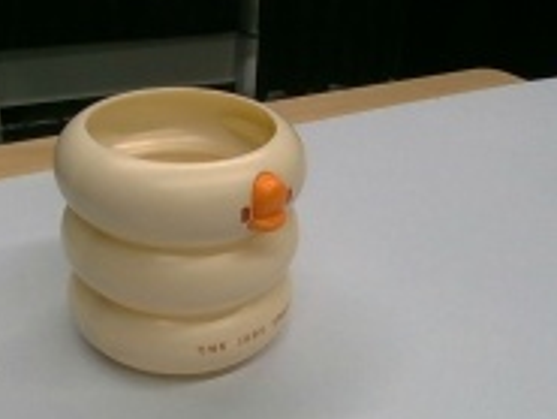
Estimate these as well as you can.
Depth to the pot at (x=182, y=230), please. Round it. Tell me briefly.
I'd say 23 cm.
Would you say the point at (x=103, y=58) sits under 400 cm away from the camera? (Y/N)
Y
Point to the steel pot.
I can't see the steel pot here.
